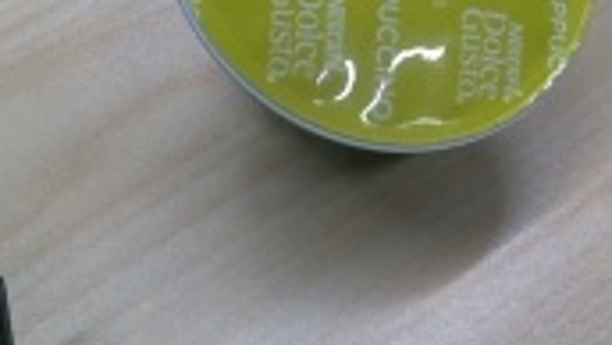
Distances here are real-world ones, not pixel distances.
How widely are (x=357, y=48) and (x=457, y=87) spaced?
12 millimetres

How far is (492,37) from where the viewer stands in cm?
9.2

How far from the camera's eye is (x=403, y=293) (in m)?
0.108

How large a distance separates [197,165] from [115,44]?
0.028 metres

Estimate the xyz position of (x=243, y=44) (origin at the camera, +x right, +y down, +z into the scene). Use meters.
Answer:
(-0.007, -0.014, 0.088)

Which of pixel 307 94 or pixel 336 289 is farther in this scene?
pixel 336 289

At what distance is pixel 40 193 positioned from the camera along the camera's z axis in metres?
0.118

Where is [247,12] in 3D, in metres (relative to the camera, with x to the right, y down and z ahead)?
(-0.007, -0.018, 0.089)

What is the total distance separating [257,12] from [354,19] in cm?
1.1

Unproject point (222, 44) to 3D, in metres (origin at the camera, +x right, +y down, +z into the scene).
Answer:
(-0.009, -0.014, 0.088)

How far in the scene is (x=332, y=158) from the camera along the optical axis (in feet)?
0.396

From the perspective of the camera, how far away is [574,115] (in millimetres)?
125

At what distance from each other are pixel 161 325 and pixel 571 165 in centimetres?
6.6

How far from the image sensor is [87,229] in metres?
0.114

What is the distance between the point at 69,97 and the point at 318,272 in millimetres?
51

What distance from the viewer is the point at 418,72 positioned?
3.57 inches

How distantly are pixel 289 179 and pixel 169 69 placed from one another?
0.029 m

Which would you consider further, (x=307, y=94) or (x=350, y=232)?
(x=350, y=232)

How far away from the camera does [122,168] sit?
0.120 meters

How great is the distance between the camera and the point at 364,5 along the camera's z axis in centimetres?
9.1
